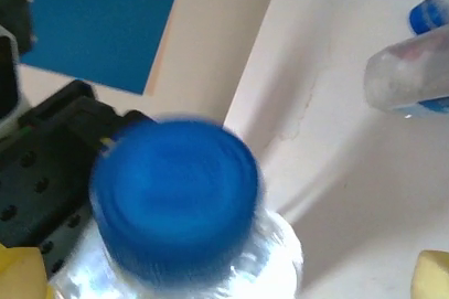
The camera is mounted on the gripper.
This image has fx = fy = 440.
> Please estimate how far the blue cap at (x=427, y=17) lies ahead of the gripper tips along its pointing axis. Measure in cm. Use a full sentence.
Counting only the direction the gripper points, the blue cap at (x=427, y=17) is ahead of the jaw tips by 26.0 cm.
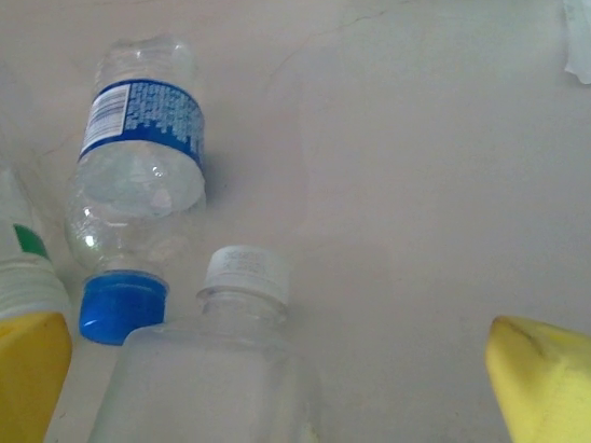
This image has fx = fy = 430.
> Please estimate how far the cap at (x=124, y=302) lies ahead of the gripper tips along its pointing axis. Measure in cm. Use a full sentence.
Counting only the direction the gripper points, the cap at (x=124, y=302) is ahead of the jaw tips by 4.4 cm.
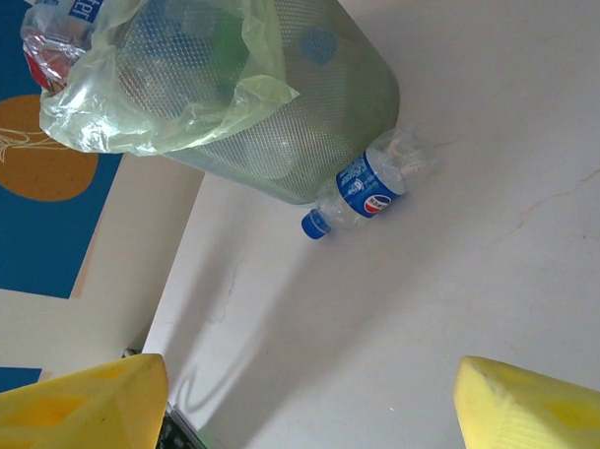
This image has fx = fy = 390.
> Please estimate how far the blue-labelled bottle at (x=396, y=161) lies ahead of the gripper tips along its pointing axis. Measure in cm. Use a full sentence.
Counting only the direction the gripper points, the blue-labelled bottle at (x=396, y=161) is ahead of the jaw tips by 27.1 cm.
